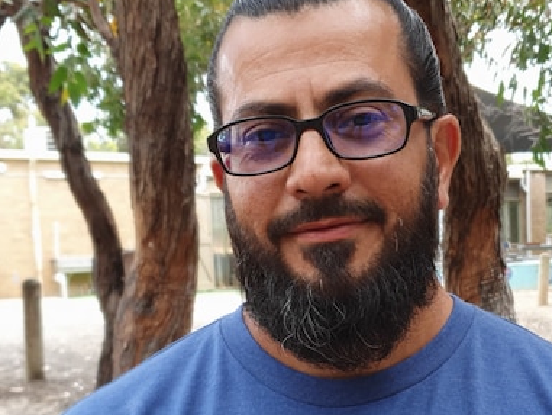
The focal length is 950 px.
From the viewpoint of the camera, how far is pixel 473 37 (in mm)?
6519

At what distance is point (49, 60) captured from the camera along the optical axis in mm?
8004

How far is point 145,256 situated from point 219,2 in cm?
334

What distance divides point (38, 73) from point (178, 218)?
10.7 ft

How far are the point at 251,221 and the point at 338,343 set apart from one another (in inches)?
9.8

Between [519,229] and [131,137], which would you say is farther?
[519,229]

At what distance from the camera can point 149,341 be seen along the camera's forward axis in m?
5.19

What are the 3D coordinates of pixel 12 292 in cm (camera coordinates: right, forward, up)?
(-585, 2156, -191)

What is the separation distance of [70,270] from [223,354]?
2073 centimetres

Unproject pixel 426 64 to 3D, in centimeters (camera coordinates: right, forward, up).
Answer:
(25, 156, 23)

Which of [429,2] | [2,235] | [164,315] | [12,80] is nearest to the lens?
[429,2]

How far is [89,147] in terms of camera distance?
29686mm

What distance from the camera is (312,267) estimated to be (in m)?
1.45

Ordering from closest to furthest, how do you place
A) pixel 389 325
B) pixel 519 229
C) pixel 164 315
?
pixel 389 325 < pixel 164 315 < pixel 519 229

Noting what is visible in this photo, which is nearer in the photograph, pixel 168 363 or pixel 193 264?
pixel 168 363

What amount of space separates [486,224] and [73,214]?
60.8 ft

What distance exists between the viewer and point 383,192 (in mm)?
1455

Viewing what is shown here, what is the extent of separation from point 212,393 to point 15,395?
8.48 meters

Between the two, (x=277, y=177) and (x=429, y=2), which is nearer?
(x=277, y=177)

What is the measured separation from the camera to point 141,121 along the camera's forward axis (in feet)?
15.9

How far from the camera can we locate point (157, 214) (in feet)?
16.4

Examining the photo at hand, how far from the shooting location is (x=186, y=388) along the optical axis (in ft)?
4.70

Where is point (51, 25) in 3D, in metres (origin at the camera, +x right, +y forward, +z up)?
(-1.63, 7.21, 1.31)
